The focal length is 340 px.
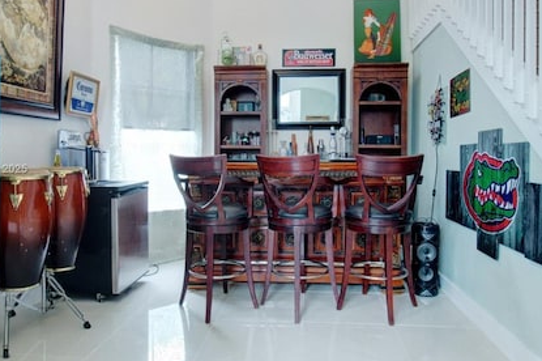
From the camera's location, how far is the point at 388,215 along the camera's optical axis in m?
2.23

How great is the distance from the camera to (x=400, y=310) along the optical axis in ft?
8.00

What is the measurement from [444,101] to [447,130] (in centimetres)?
24

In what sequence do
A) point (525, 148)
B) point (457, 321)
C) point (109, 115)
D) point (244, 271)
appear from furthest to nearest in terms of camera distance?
1. point (109, 115)
2. point (244, 271)
3. point (457, 321)
4. point (525, 148)

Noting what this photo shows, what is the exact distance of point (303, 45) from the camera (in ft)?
12.5

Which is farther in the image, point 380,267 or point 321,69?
point 321,69

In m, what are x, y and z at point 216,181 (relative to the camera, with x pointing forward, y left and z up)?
(2.59, 0.41, 0.00)

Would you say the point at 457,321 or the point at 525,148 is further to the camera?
the point at 457,321

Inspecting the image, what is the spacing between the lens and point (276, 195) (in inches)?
97.4

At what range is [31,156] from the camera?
2.58 metres

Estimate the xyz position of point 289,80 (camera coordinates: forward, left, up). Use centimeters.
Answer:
(379, -21, 112)

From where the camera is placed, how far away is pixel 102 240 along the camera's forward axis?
255 centimetres

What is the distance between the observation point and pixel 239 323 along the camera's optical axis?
7.40 ft

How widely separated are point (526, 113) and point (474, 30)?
0.78 meters

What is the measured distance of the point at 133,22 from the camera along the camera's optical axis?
11.1ft

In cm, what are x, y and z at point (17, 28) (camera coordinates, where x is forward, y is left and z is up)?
(240, 177, 107)

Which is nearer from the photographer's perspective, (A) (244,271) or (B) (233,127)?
(A) (244,271)

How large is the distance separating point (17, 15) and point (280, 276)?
2.69 m

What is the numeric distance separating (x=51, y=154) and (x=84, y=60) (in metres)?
0.93

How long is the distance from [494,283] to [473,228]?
1.25 ft

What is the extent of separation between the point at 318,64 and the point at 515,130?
2.38 meters

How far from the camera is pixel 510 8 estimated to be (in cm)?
179

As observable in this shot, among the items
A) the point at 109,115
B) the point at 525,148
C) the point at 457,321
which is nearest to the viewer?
the point at 525,148
